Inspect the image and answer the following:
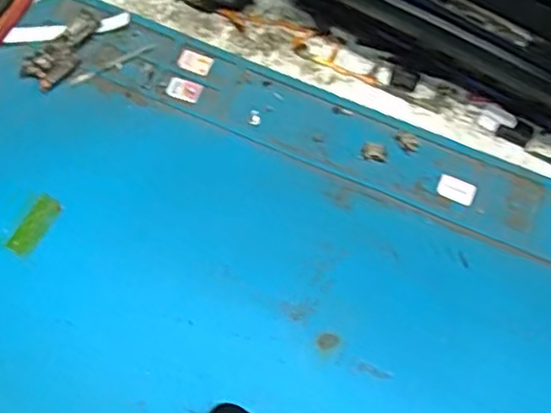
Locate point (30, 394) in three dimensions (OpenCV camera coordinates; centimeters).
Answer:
(-7.9, 6.1, 19.2)

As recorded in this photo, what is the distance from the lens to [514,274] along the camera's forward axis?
0.223 meters

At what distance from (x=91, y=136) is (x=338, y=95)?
9.9cm

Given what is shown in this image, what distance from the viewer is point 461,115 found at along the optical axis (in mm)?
254

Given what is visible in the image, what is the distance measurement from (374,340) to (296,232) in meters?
0.046

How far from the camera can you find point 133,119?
23.9 cm

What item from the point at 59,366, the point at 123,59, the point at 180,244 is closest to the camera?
the point at 59,366

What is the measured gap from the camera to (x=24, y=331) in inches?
7.92

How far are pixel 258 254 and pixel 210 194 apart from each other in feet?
0.097

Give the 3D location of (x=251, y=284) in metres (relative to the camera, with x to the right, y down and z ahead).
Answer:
(-0.009, 0.027, 0.214)

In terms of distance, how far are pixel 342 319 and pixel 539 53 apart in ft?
0.368

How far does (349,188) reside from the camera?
0.767ft

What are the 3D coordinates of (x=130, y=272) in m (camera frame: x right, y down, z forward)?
(-0.051, 0.023, 0.214)

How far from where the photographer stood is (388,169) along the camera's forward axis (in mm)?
238

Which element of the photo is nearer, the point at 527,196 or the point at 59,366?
the point at 59,366

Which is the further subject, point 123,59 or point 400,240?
point 123,59

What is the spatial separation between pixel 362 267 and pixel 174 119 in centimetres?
9.1

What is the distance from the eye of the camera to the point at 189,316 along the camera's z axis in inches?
8.18

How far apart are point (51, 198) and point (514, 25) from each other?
171mm

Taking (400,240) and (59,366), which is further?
(400,240)

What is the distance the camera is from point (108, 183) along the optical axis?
226mm

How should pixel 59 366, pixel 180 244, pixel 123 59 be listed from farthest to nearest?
pixel 123 59
pixel 180 244
pixel 59 366

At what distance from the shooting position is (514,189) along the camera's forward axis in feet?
0.781
